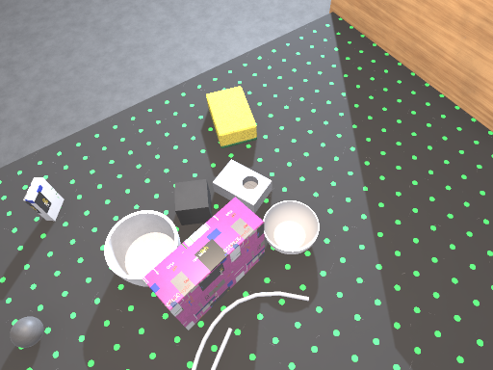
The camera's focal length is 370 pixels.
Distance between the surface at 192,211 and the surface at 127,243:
11.2 centimeters
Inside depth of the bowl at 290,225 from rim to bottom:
3.6 centimeters
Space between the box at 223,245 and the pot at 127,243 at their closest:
1.6 centimeters
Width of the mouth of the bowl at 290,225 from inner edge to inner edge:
8.0 centimeters
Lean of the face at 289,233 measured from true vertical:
90 deg
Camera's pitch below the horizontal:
58 deg
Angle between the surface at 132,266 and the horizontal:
1 deg
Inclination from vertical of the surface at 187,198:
90 deg
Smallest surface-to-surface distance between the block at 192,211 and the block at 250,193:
0.9 centimeters
